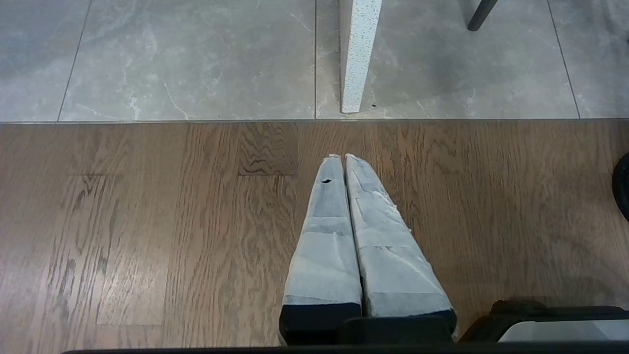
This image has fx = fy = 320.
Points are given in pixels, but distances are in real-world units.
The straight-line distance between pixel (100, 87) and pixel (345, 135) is 24.1 in.
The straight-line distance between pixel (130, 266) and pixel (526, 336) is 27.2 in.
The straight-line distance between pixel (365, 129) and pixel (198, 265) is 18.5 in.
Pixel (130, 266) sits 25.9 in from the camera.
